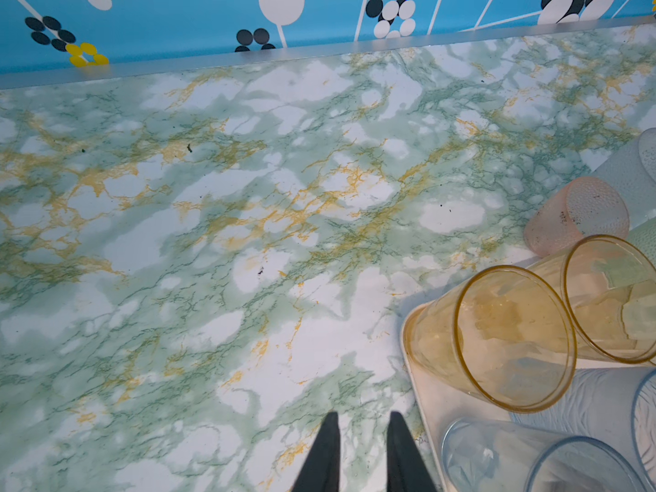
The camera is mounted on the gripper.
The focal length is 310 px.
> To drag the tall amber tumbler at column 623, row 290 toward the centre of the photo, which way should it be pulled, right or left?
[1] right
[2] left
2
> To close the horizontal gap between the frosted tumbler at column 653, row 411 and the gripper by moving only the gripper, should it be shifted right or left?
[1] right
[2] left
1
